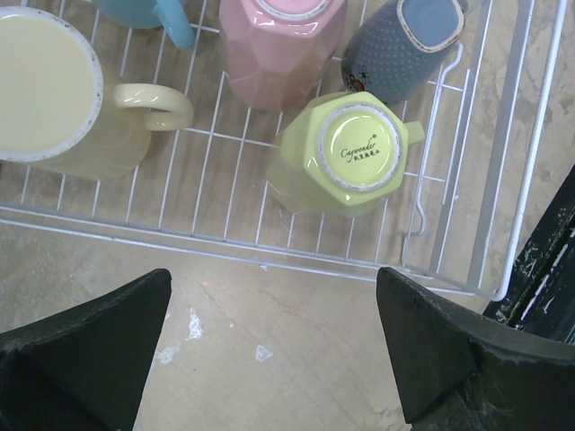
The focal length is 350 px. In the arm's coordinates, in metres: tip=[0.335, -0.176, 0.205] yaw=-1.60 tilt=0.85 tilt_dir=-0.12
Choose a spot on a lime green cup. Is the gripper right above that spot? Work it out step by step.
Lime green cup: at (338, 162)
Going straight down, the gripper lands at: (261, 246)
Offset right in the image ≈ 0.037 m
Offset up in the image ≈ 0.055 m
Image right, in the arm's axes = (cos(yaw), sin(yaw)) = (cos(-1.60), sin(-1.60)) = (-0.029, -1.000)
Image up, in the arm's axes = (-sin(yaw), cos(yaw)) = (1.000, -0.029)
Move = offset right * image right + offset up * image up = 0.037 * (-0.029, -1.000) + 0.055 * (1.000, -0.029) = (0.054, -0.039) m
New position = tip + move = (0.335, -0.176) + (0.054, -0.039) = (0.389, -0.215) m
Distance to move = sqrt(0.054^2 + (-0.039)^2) = 0.067 m
Lined up (within 0.02 m)? 0.067 >= 0.02, so no
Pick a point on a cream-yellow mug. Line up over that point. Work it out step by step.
Cream-yellow mug: at (75, 121)
Going straight down, the gripper lands at: (261, 246)
Offset right in the image ≈ -0.102 m
Offset up in the image ≈ 0.076 m
Image right, in the arm's axes = (cos(yaw), sin(yaw)) = (cos(-1.60), sin(-1.60)) = (-0.029, -1.000)
Image up, in the arm's axes = (-sin(yaw), cos(yaw)) = (1.000, -0.029)
Move = offset right * image right + offset up * image up = -0.102 * (-0.029, -1.000) + 0.076 * (1.000, -0.029) = (0.079, 0.100) m
New position = tip + move = (0.335, -0.176) + (0.079, 0.100) = (0.414, -0.076) m
Distance to move = sqrt(0.079^2 + 0.100^2) = 0.127 m
Lined up before moving (within 0.02 m)? 0.127 >= 0.02, so no
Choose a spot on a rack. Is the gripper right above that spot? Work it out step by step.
Rack: at (196, 197)
Going straight down, the gripper lands at: (261, 246)
Offset right in the image ≈ -0.061 m
Offset up in the image ≈ 0.046 m
Image right, in the arm's axes = (cos(yaw), sin(yaw)) = (cos(-1.60), sin(-1.60)) = (-0.029, -1.000)
Image up, in the arm's axes = (-sin(yaw), cos(yaw)) = (1.000, -0.029)
Move = offset right * image right + offset up * image up = -0.061 * (-0.029, -1.000) + 0.046 * (1.000, -0.029) = (0.048, 0.060) m
New position = tip + move = (0.335, -0.176) + (0.048, 0.060) = (0.383, -0.116) m
Distance to move = sqrt(0.048^2 + 0.060^2) = 0.077 m
Lined up (within 0.02 m)? 0.077 >= 0.02, so no
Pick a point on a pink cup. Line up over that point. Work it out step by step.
Pink cup: at (280, 44)
Going straight down, the gripper lands at: (261, 246)
Offset right in the image ≈ 0.006 m
Offset up in the image ≈ 0.121 m
Image right, in the arm's axes = (cos(yaw), sin(yaw)) = (cos(-1.60), sin(-1.60)) = (-0.029, -1.000)
Image up, in the arm's axes = (-sin(yaw), cos(yaw)) = (1.000, -0.029)
Move = offset right * image right + offset up * image up = 0.006 * (-0.029, -1.000) + 0.121 * (1.000, -0.029) = (0.121, -0.010) m
New position = tip + move = (0.335, -0.176) + (0.121, -0.010) = (0.456, -0.186) m
Distance to move = sqrt(0.121^2 + (-0.010)^2) = 0.121 m
Lined up before moving (within 0.02 m)? 0.121 >= 0.02, so no
